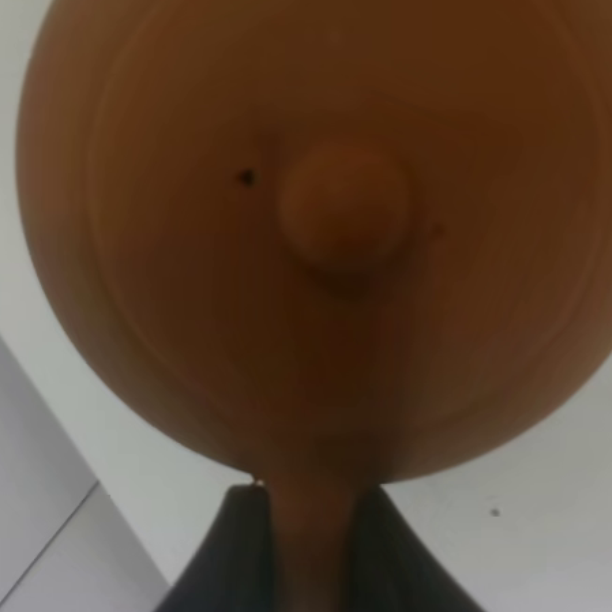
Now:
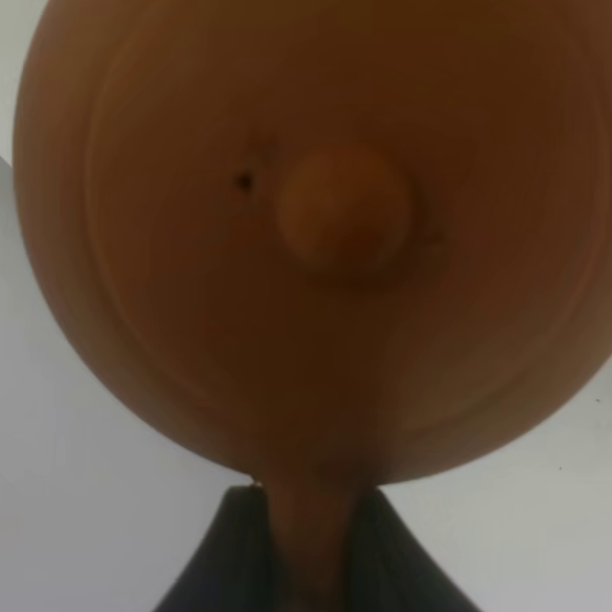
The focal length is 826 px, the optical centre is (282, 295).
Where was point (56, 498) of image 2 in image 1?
out of view
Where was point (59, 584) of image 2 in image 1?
out of view
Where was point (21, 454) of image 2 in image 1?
out of view
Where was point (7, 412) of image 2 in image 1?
out of view
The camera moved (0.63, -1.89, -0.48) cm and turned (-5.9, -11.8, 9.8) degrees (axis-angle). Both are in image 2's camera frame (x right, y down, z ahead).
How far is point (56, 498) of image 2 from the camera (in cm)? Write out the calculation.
In image 1: out of view, so can't triangulate
Depth by eye ≈ 40.6 cm
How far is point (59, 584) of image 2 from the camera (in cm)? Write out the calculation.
In image 1: out of view, so can't triangulate
Depth by eye ≈ 41.8 cm
